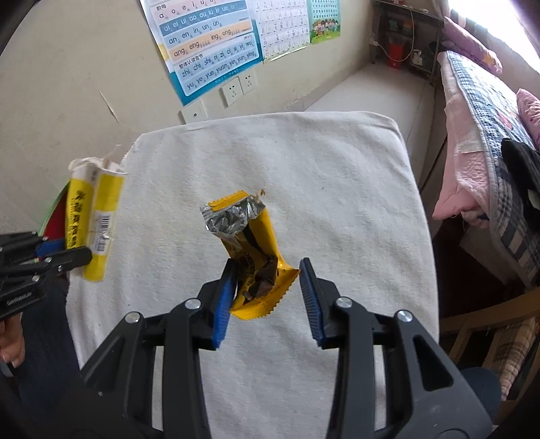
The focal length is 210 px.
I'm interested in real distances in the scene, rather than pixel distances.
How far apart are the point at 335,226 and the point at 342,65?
148.8 cm

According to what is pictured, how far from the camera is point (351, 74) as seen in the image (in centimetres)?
131.8

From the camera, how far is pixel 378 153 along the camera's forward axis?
0.866ft

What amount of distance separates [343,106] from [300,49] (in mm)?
444

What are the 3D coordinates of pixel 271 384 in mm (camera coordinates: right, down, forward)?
(2, 162, 145)

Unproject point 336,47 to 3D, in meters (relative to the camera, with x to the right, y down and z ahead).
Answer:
(0.446, -1.074, 0.988)

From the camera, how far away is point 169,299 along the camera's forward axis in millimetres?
202

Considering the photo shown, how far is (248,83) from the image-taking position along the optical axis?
27.58 inches

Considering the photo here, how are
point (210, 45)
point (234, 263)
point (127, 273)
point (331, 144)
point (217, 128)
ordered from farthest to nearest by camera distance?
1. point (210, 45)
2. point (217, 128)
3. point (331, 144)
4. point (127, 273)
5. point (234, 263)

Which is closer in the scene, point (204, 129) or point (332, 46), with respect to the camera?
point (204, 129)

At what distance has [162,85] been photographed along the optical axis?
460mm

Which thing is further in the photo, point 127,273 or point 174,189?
point 174,189

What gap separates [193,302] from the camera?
0.255 feet

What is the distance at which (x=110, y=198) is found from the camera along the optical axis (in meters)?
0.136

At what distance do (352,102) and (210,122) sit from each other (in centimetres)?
109.4

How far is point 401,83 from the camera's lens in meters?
1.210

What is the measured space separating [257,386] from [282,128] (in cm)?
35.1
